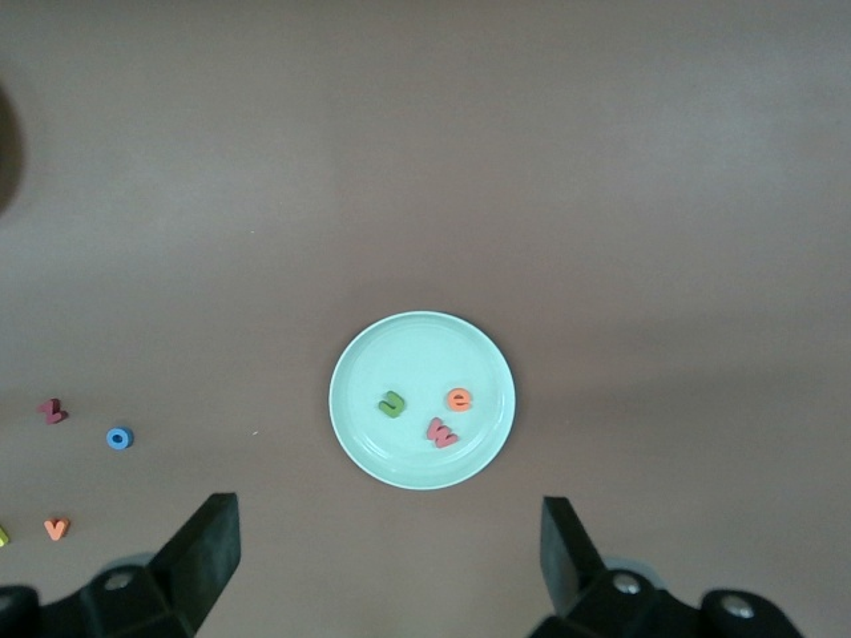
The gripper tips — how far from the blue plate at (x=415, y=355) in cm?
Answer:
39.4 centimetres
